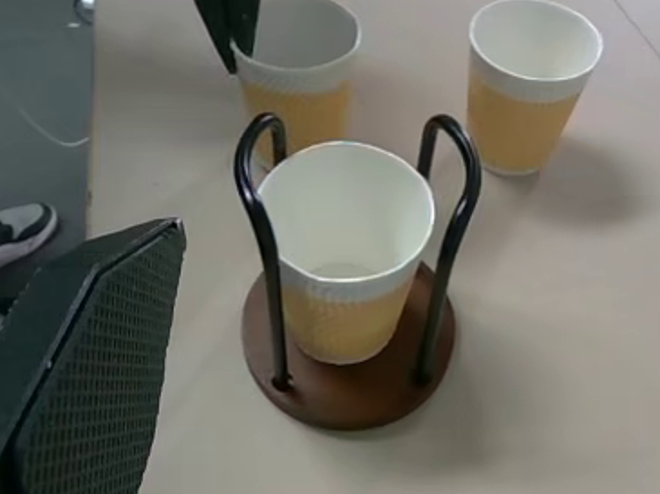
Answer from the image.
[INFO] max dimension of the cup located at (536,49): 4.0 inches
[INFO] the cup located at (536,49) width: 2.4 inches
